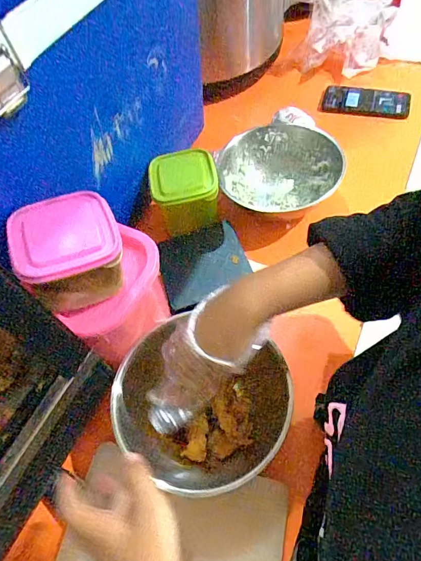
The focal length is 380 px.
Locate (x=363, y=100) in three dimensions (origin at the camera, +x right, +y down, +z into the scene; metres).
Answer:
(0.312, -0.368, 0.771)

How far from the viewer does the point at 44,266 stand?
34.6 centimetres

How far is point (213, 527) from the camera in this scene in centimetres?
40.9

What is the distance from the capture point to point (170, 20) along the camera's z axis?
0.534m

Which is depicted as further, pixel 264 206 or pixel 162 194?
pixel 264 206

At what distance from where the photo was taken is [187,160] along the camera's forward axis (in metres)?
0.579

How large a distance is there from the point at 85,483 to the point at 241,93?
83.7 centimetres

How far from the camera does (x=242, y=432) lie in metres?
0.415

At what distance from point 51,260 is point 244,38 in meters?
0.717

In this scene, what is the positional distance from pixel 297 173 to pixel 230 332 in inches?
16.55

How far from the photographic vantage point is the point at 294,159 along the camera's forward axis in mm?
671

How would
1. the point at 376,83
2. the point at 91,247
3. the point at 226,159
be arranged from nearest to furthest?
the point at 91,247, the point at 226,159, the point at 376,83

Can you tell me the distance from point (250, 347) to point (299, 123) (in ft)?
1.657

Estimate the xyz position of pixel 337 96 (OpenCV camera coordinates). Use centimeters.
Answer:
(26.4, -38.3, 78.6)

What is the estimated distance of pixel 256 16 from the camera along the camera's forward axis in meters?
0.791

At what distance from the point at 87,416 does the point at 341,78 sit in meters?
0.865

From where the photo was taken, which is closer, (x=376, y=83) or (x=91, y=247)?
(x=91, y=247)

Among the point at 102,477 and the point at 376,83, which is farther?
the point at 376,83

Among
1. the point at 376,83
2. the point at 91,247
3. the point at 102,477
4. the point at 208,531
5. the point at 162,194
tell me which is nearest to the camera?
the point at 91,247

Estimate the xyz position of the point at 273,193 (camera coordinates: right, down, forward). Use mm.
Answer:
(111, -154, 669)

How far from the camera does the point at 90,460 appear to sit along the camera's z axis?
0.454 metres

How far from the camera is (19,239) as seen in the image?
35.6 centimetres

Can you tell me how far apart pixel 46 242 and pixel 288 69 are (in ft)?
2.400
